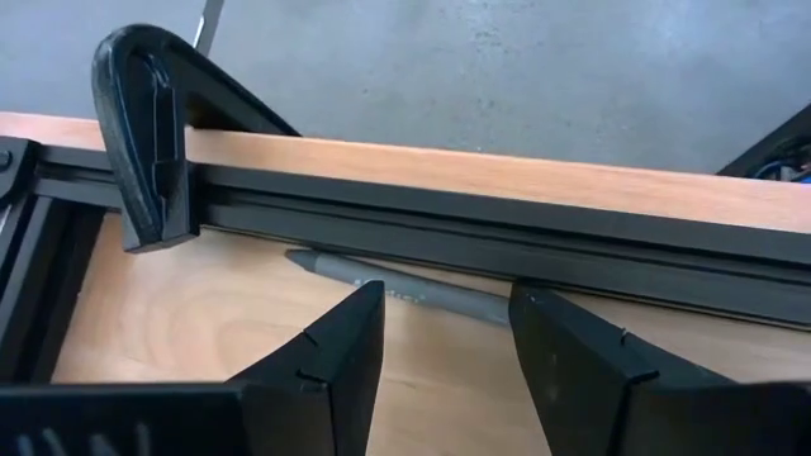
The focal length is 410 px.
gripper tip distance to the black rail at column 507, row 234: 24 mm.
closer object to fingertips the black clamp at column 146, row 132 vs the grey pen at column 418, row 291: The grey pen.
